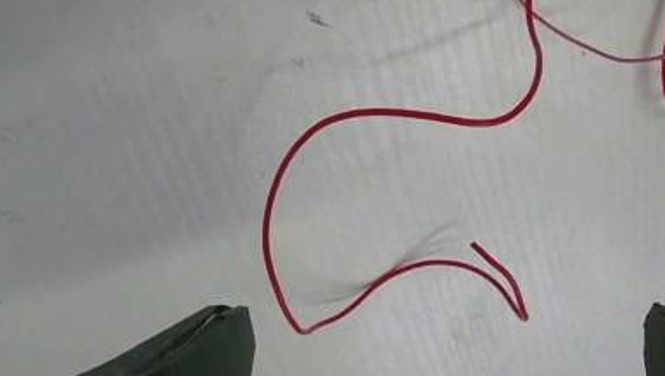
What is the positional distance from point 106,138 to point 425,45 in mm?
96

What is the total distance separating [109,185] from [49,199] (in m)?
0.017

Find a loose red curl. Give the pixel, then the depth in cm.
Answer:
(410, 114), 23.9 cm

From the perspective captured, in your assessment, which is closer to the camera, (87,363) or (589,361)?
(87,363)

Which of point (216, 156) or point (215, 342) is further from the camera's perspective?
point (216, 156)

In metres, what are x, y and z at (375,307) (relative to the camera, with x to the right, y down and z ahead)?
(0.016, 0.044, 0.271)

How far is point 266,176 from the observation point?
240mm

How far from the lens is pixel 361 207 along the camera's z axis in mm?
251

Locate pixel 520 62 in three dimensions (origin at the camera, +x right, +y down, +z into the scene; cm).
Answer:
(6.1, -4.0, 23.8)

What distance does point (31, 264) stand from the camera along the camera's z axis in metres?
0.239

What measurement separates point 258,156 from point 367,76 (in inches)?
1.61

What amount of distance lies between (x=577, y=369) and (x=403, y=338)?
86 mm

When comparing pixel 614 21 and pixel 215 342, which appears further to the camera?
pixel 614 21

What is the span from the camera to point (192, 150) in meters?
0.232

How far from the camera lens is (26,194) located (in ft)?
0.750

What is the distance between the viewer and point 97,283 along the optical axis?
246mm

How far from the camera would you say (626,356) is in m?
0.310

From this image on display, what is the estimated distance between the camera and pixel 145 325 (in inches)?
10.07
